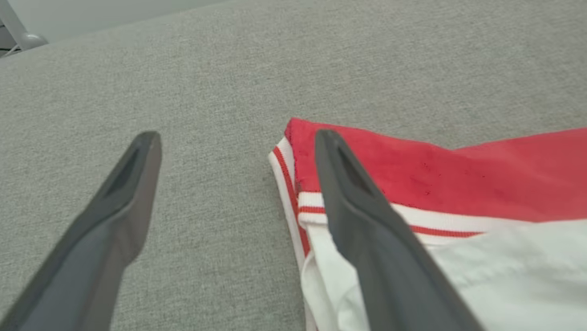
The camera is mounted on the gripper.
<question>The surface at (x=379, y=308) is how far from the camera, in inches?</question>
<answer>about 2.9 in</answer>
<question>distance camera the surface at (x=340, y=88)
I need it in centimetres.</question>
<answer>about 27.0 cm</answer>
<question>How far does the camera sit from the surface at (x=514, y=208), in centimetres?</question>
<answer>about 20.5 cm</answer>
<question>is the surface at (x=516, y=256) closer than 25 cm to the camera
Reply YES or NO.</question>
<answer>YES</answer>
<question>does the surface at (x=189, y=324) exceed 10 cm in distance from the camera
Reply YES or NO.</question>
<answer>YES</answer>
